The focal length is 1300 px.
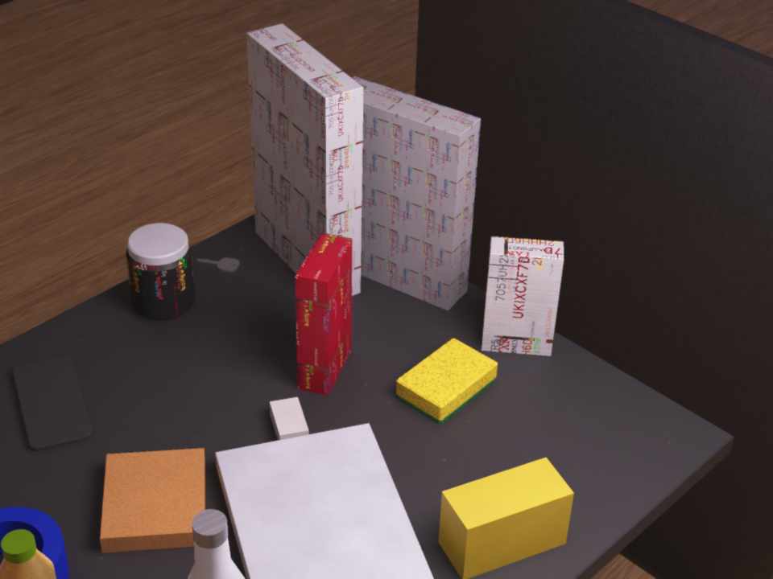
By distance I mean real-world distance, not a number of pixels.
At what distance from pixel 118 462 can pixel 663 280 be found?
82.8 centimetres

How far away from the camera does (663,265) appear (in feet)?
6.060

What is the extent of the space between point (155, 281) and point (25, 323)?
108.8cm

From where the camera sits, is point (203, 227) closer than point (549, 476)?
No

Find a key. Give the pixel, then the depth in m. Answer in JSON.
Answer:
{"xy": [223, 264], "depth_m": 1.793}

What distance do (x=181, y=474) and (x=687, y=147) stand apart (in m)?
0.791

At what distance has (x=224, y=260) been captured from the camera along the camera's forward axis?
5.902ft

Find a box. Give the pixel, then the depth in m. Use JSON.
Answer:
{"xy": [151, 499], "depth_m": 1.417}

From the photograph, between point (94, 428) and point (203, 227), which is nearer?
point (94, 428)

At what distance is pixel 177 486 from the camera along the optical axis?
4.701ft

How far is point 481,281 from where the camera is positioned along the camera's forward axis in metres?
2.151

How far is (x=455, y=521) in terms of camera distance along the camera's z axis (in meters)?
1.348

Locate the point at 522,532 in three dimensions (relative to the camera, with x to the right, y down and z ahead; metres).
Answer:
(0.143, 0.255, 1.366)

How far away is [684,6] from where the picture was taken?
12.781 ft

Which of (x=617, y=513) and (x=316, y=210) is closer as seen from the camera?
(x=617, y=513)

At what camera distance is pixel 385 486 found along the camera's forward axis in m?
1.441

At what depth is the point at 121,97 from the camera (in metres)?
3.380

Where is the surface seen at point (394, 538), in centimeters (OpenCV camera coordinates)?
(0.8, 26.4, 138.1)

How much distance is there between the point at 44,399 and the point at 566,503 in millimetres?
636
